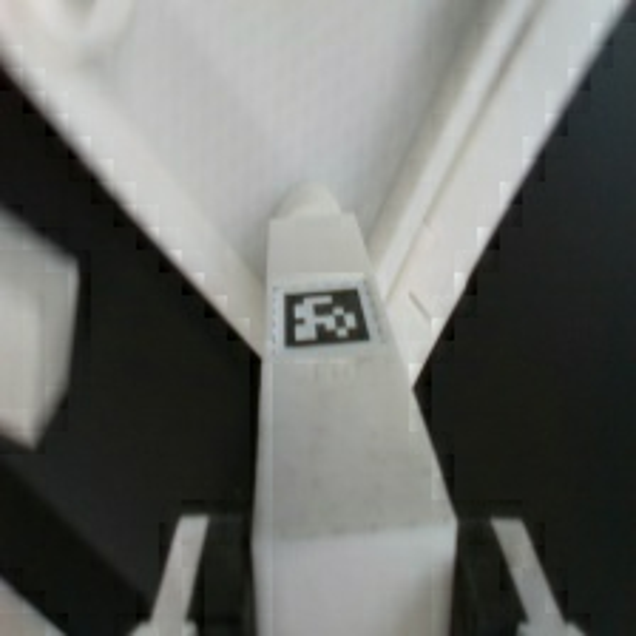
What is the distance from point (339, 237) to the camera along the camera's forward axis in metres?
0.14

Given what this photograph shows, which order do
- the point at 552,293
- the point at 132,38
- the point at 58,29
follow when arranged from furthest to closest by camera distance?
the point at 552,293 > the point at 132,38 > the point at 58,29

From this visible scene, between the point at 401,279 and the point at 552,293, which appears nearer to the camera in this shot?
the point at 401,279

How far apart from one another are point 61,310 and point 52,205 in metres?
0.03

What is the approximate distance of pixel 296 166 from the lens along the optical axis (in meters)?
0.19

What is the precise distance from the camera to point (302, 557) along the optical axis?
71 mm

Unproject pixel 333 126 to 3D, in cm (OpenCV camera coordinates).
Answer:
(0.5, -4.3, 18.4)

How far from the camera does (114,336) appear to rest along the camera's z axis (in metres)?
0.20

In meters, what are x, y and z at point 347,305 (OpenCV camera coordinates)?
(0.006, -0.001, 0.112)

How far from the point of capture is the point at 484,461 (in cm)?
22.2

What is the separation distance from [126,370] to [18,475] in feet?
0.20

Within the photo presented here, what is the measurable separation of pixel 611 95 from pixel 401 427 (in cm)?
16.5

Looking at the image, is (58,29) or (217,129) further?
(217,129)

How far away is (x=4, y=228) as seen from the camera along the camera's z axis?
0.18 meters

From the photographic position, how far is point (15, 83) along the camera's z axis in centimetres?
17.5

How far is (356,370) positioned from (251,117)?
106 mm

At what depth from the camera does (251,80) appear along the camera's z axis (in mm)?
179

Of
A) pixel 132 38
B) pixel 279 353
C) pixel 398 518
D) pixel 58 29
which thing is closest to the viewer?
pixel 398 518

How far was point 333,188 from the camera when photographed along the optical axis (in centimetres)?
18.8

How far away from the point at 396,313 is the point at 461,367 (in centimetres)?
5.3

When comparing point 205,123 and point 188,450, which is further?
point 188,450

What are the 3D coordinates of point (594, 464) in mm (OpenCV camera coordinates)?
(137, 43, 227)

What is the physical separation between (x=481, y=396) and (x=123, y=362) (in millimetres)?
165
